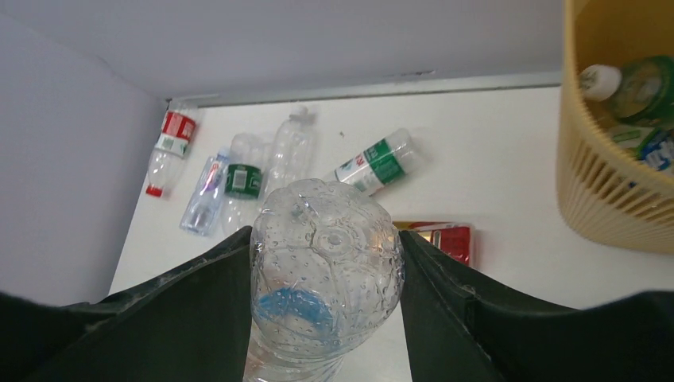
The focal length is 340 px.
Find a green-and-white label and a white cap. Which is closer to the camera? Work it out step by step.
Green-and-white label: pixel (373, 169), depth ≈ 50.6 cm
White cap: pixel (600, 77), depth ≈ 30.5 cm
Compare the depths: 30.5 < 50.6
Closer to the camera: white cap
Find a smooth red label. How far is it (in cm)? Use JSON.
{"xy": [179, 127], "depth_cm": 76.1}
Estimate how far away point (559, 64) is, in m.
0.488
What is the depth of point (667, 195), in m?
0.180
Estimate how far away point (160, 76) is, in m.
0.781
